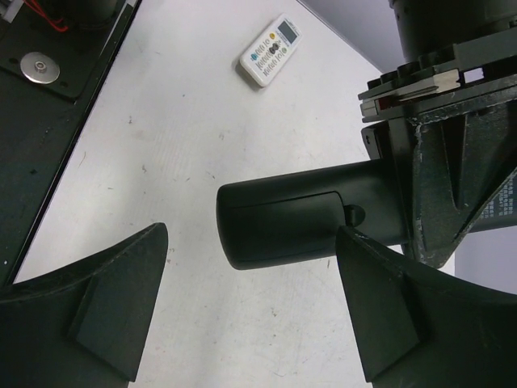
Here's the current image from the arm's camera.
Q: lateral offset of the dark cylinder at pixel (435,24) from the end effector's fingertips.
Right by 7.9 centimetres
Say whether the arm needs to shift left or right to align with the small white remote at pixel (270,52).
Right
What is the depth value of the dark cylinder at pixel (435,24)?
13.5 centimetres
